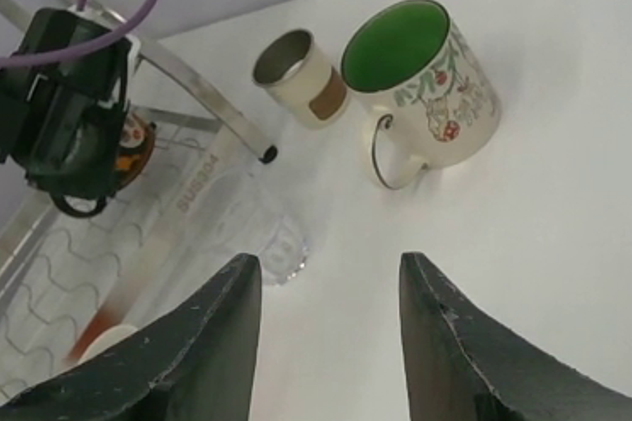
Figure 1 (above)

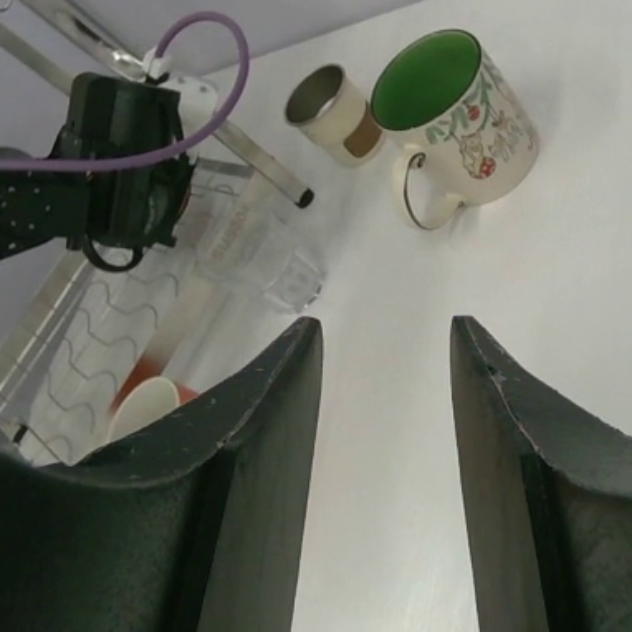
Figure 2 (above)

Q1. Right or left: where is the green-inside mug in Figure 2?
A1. right

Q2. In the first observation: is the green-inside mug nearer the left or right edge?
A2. right

